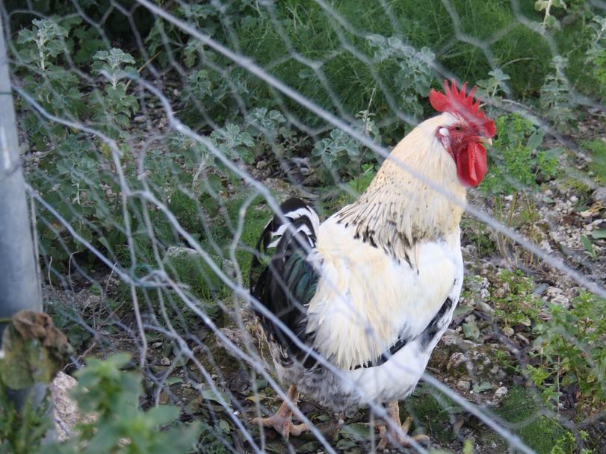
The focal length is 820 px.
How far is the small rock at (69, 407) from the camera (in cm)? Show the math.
Edge pixels: (61, 371), (68, 439)
Actual span ≈ 18.2 cm
Span in the image = √((68 - 61)² + (439 - 371)²) = 68 px
Distance from the camera = focal length · actual span / span in the image = 820 · 18.2 / 68 = 219.5 cm
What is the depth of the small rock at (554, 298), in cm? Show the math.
Edge pixels: (545, 292), (570, 302)
Actual span ≈ 10.2 cm
Span in the image = √((570 - 545)² + (302 - 292)²) = 27 px
Distance from the camera = focal length · actual span / span in the image = 820 · 10.2 / 27 = 309.8 cm
